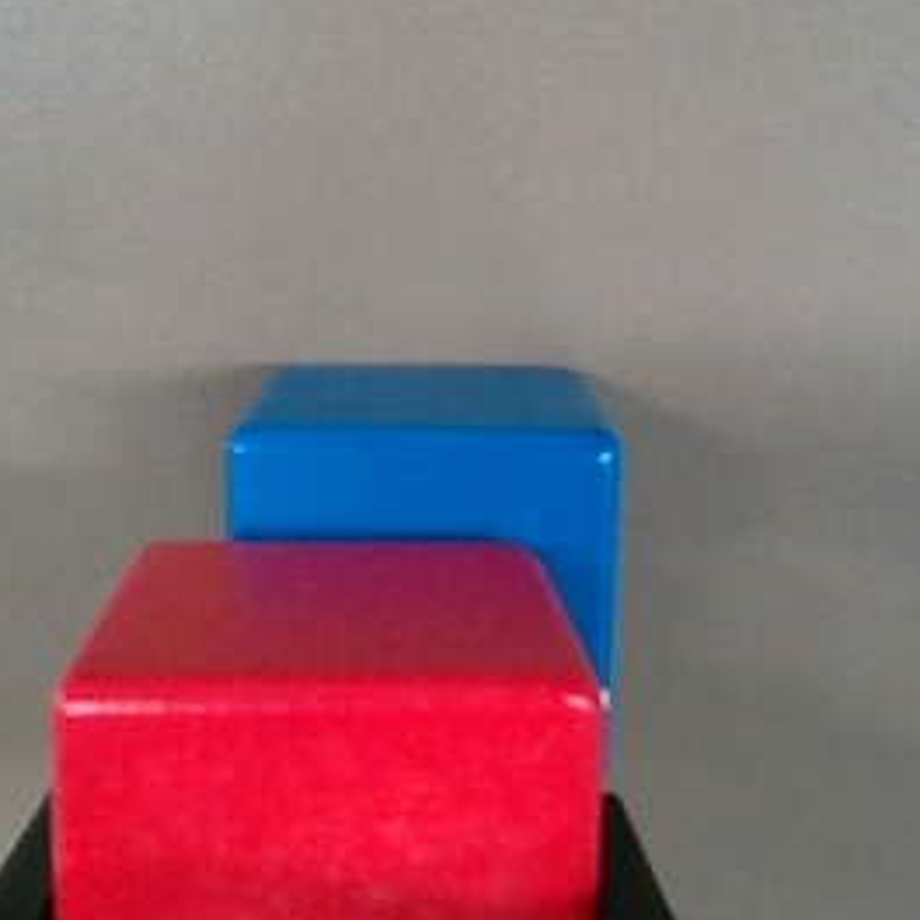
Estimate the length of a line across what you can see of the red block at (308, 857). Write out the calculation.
True span ~ 5.1 cm
Endpoints: (50, 857), (601, 857)
Span in the image = 601 - 50 = 551 px
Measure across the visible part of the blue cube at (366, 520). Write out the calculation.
True span ~ 4.9 cm
Endpoints: (227, 517), (613, 528)
Span in the image = sqrt((613 - 227)**2 + (528 - 517)**2) = 386 px
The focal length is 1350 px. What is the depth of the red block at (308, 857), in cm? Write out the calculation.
Distance from the camera = focal length * true span / span in the image = 1350 * 5.1 / 551 = 12.5 cm
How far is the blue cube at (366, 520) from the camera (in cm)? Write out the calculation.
Distance from the camera = focal length * true span / span in the image = 1350 * 4.9 / 386 = 17.1 cm
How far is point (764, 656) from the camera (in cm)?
22.2
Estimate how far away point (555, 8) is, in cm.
20.3
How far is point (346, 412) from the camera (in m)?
0.178
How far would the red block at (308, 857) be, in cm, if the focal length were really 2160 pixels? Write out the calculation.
Distance from the camera = focal length * true span / span in the image = 2160 * 5.1 / 551 = 20.0 cm
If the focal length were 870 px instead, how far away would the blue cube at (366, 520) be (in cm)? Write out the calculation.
Distance from the camera = focal length * true span / span in the image = 870 * 4.9 / 386 = 11.0 cm
